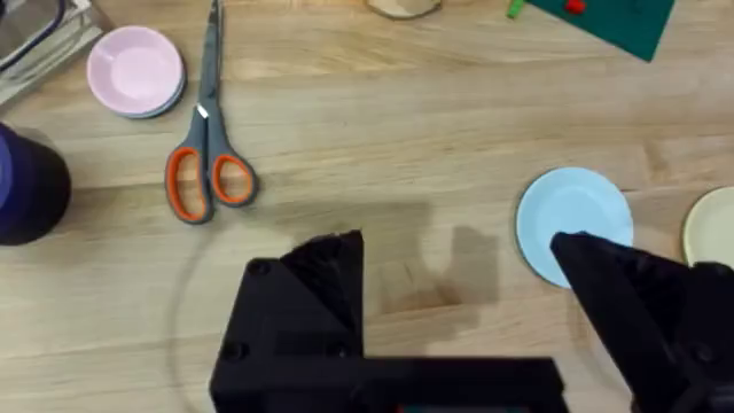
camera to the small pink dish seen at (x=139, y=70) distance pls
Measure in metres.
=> roughly 0.375 metres
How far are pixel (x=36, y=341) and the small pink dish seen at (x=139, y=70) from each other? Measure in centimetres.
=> roughly 24.8 centimetres
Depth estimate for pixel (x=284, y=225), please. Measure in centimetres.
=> roughly 38.0 centimetres
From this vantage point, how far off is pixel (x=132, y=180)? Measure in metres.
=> roughly 0.373 metres
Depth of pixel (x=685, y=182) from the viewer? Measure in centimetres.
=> roughly 41.7 centimetres
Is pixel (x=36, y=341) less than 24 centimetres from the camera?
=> no
